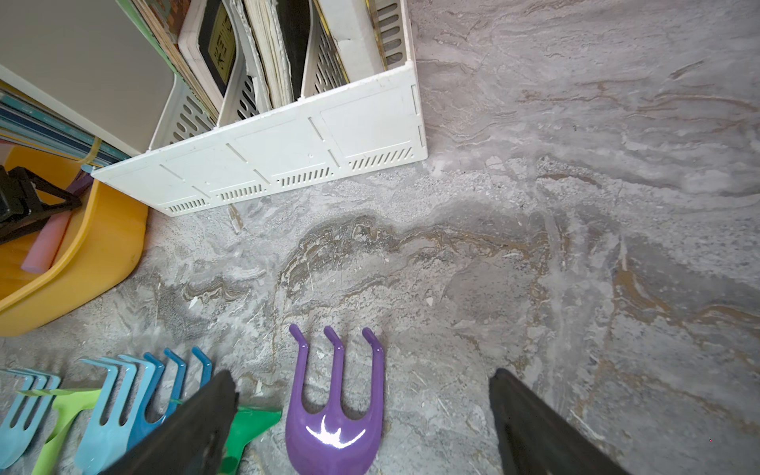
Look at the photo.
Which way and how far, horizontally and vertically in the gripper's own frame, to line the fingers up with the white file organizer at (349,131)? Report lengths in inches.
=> 0.6 in to the left; 2.4 in up
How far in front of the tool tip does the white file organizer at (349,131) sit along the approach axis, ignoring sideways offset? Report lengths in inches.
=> 6.8 in
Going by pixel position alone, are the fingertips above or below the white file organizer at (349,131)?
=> below
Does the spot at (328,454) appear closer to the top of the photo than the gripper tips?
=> no
